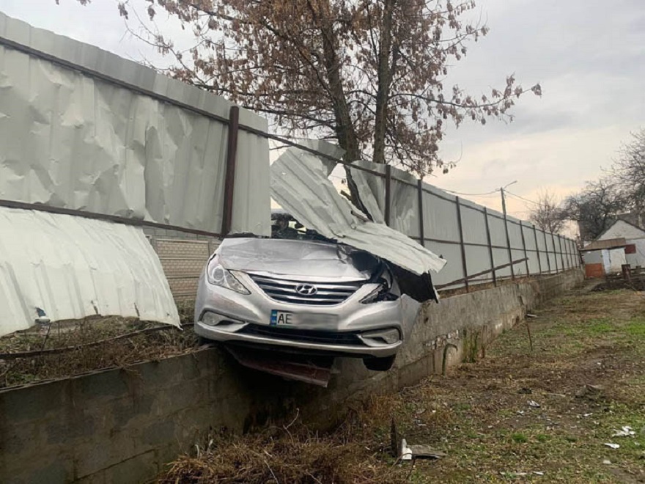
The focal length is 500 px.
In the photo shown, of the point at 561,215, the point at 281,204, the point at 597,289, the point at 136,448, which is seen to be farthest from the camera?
the point at 561,215

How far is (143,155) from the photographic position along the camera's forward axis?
12.9ft

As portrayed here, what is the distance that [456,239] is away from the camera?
1060 centimetres

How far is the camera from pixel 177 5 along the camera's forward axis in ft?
33.3

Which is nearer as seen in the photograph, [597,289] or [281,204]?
[281,204]

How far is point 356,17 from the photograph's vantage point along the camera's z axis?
1032 centimetres

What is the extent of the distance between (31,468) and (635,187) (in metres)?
41.7

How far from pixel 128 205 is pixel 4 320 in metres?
1.44

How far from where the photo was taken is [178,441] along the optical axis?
3455mm

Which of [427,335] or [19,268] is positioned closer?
[19,268]

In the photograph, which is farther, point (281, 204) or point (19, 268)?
point (281, 204)

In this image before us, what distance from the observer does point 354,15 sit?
409 inches

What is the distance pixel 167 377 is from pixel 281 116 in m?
8.64

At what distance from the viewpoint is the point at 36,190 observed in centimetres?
318

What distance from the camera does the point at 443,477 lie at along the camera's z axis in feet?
12.1

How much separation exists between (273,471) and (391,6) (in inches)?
400

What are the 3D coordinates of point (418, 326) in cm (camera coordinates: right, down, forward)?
(134, 119, 704)

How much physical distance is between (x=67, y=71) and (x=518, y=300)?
13.2 m

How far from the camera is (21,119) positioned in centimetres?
312

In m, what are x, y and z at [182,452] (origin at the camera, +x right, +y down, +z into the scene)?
(-0.96, 1.45, 3.46)

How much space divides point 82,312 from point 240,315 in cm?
124

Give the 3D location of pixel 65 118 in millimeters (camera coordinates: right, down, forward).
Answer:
(-1726, -830, 3373)

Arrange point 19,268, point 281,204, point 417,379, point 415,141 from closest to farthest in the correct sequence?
1. point 19,268
2. point 281,204
3. point 417,379
4. point 415,141
